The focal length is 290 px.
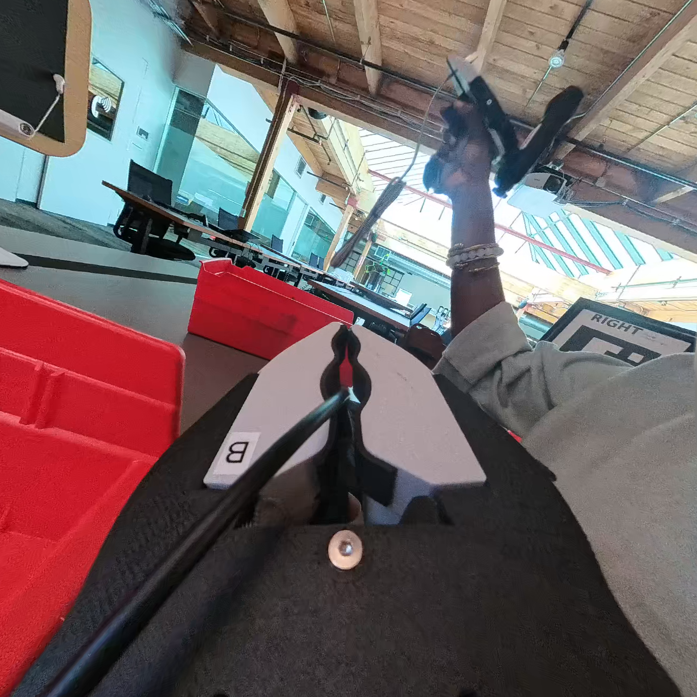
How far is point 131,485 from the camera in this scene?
11.6cm

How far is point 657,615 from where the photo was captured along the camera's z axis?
0.160 m

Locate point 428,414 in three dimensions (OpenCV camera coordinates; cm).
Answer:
(2.3, 1.9, 8.5)

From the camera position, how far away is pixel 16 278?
1.133 ft

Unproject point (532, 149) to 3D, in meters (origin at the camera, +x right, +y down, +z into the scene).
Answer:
(0.239, -0.259, 0.381)

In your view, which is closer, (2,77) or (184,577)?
(184,577)

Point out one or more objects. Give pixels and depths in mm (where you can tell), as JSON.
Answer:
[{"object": "braided cable", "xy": [377, 211]}, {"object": "black cable", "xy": [206, 531]}, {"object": "grey sleeve", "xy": [584, 433], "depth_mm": 304}, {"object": "framed marker board", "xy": [622, 339], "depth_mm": 642}]

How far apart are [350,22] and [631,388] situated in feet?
15.675

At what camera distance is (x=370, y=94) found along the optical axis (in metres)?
3.995

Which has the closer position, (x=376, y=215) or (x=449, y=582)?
(x=449, y=582)

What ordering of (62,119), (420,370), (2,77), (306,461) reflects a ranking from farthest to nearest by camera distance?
(62,119)
(2,77)
(420,370)
(306,461)

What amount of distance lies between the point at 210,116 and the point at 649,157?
5967mm

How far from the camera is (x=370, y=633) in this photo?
40mm

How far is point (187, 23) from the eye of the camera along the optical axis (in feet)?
13.957

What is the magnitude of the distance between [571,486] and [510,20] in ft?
12.936

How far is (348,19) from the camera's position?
3270mm

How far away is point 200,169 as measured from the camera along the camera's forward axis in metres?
4.995

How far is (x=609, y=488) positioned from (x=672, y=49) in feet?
11.468
